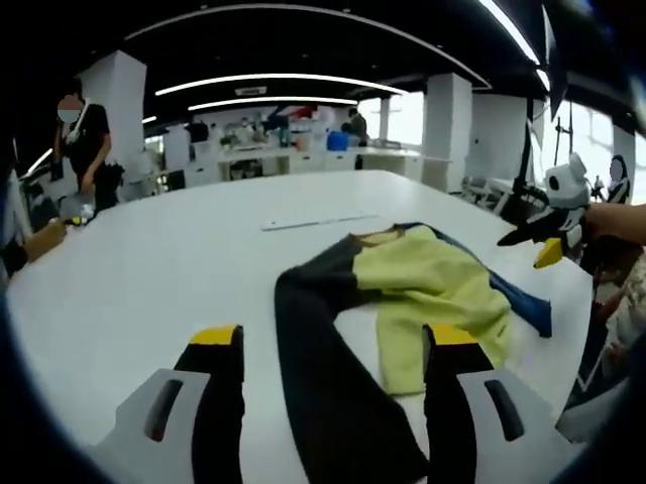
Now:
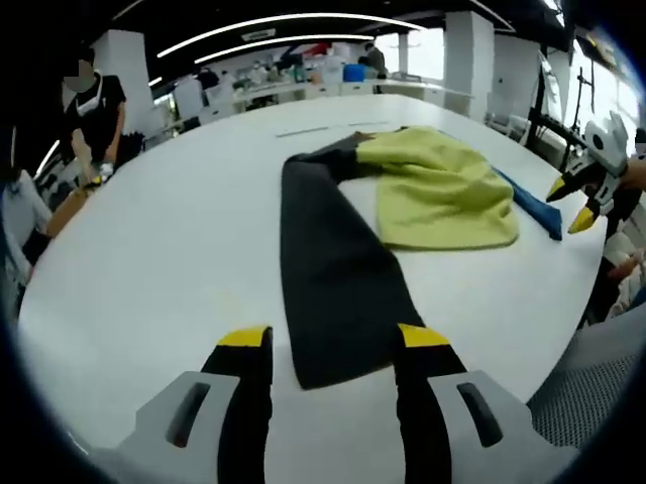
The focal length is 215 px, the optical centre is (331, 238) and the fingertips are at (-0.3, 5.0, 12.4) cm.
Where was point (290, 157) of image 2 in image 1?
[282, 274]
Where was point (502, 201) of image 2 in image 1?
[499, 319]
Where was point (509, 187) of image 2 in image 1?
[506, 300]
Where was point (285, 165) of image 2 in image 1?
[278, 285]
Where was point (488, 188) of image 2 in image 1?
[489, 312]
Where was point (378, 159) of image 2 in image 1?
[378, 286]
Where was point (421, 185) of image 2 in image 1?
[423, 316]
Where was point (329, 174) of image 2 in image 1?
[327, 308]
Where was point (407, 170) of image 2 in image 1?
[407, 296]
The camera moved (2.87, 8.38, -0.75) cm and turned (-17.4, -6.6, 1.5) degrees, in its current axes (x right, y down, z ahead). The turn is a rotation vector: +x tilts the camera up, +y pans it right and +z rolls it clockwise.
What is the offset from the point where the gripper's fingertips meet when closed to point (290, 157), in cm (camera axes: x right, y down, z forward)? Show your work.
Match in image 1: (282, 274)
Lens distortion: too large to triangulate
Depth ≈ 30.7 cm
Right of the camera ≈ -6.3 cm
Down from the camera ≈ -12.2 cm
From the fingertips = (right, down, depth) − fingertips = (-6.3, -12.2, 30.7) − (-0.3, 5.0, 12.4) = (-6.0, -17.2, 18.3) cm
Between the fingers? no
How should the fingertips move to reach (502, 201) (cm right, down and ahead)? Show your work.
Match in image 1: (499, 319)
Lens distortion: too large to triangulate
Depth ≈ 19.1 cm
Right of the camera ≈ 20.2 cm
Down from the camera ≈ -4.4 cm
From the fingertips = (right, down, depth) − fingertips = (20.2, -4.4, 19.1) − (-0.3, 5.0, 12.4) = (20.5, -9.4, 6.7) cm
Between the fingers? no
